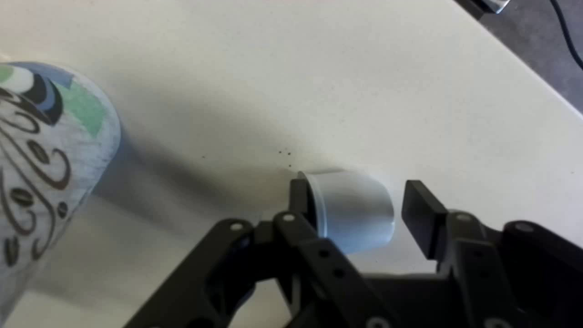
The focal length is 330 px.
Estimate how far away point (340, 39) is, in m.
0.161
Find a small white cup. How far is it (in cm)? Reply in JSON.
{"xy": [357, 207], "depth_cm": 16.6}
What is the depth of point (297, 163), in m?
0.188
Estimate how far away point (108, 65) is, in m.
0.159
